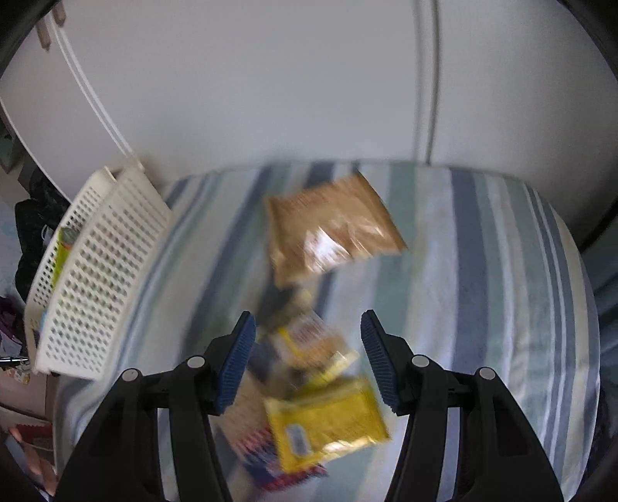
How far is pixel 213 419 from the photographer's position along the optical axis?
0.15m

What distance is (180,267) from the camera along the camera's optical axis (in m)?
0.24

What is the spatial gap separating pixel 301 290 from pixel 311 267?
25 mm

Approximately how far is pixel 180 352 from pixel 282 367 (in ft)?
0.34

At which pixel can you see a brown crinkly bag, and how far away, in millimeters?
(332, 228), 179 millimeters

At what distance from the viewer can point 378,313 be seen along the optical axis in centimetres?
17.6

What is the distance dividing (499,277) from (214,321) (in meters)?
0.26

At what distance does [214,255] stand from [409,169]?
0.778 ft

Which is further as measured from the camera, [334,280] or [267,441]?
[334,280]

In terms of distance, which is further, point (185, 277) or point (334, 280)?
point (185, 277)

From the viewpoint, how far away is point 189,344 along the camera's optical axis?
0.627ft

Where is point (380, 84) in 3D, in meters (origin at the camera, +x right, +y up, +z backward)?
(0.070, 0.163, -0.179)

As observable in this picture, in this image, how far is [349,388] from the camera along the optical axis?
14.7 cm

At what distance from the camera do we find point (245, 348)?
0.10m

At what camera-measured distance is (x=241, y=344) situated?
0.09 meters

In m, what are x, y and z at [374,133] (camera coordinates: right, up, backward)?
(0.073, 0.133, -0.231)

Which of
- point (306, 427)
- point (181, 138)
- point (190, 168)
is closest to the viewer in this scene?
point (306, 427)

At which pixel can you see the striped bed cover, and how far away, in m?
[483,270], 0.171 m

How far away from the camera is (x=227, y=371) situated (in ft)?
0.25
